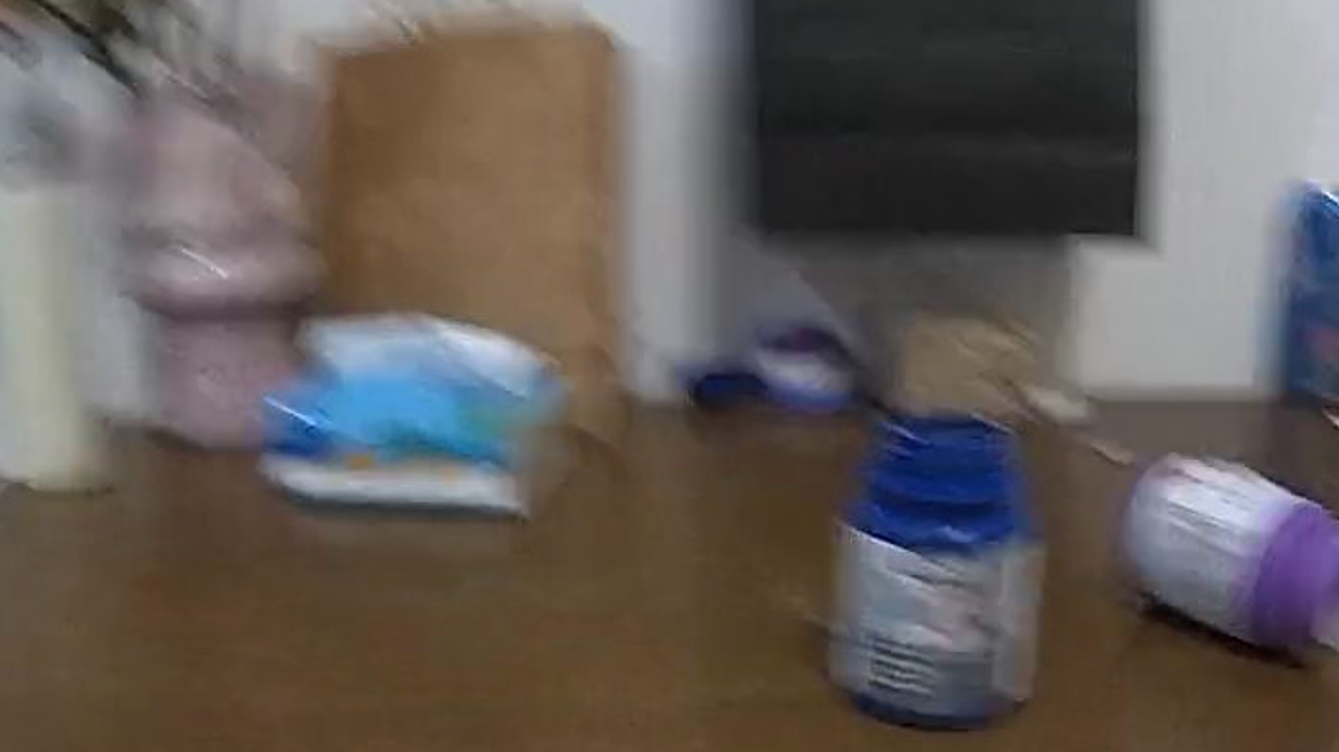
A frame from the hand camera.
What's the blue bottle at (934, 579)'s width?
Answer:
Roughly 2.7 inches
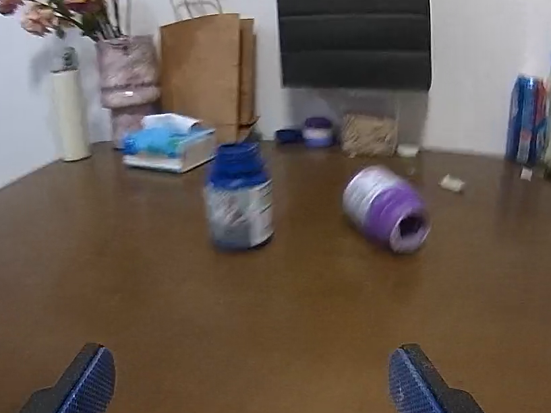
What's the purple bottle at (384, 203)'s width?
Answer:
Roughly 2.6 inches
